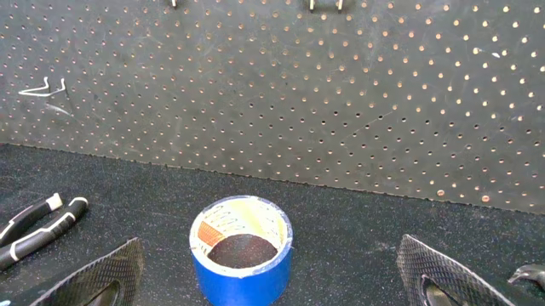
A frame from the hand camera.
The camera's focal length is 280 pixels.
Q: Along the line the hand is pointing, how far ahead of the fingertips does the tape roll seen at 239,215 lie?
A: About 4.9 in
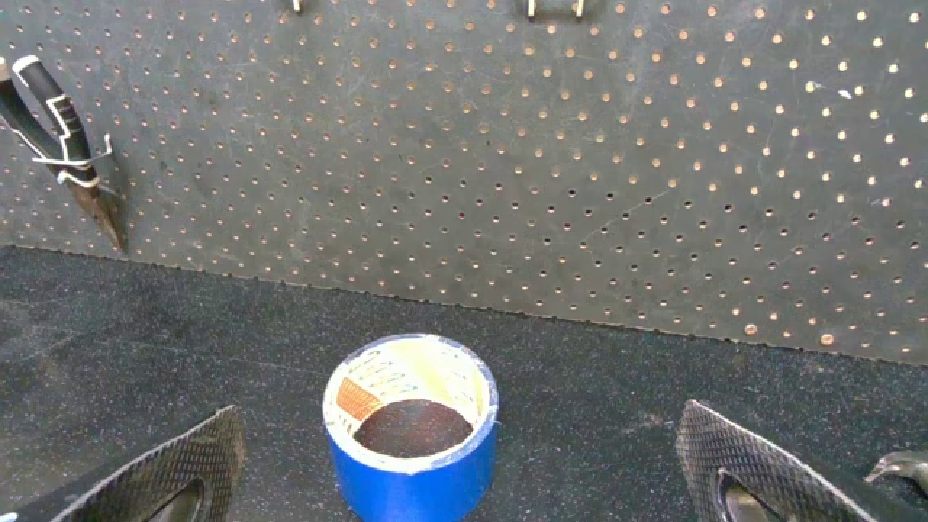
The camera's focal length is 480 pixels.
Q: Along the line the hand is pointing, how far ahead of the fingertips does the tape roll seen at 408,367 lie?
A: About 4.9 in
